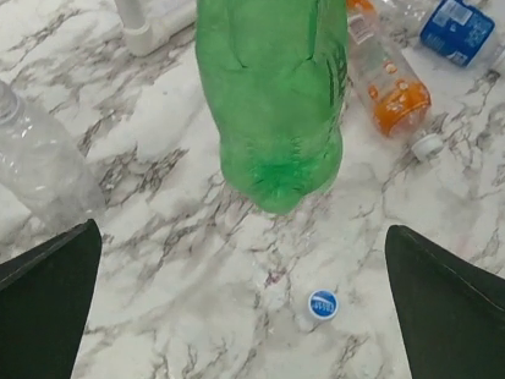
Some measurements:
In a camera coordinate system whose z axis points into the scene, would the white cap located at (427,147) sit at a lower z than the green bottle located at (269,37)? No.
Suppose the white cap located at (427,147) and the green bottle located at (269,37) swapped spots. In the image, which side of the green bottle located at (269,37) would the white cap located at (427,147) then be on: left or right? Left.
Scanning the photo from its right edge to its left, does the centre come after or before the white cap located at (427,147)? After.
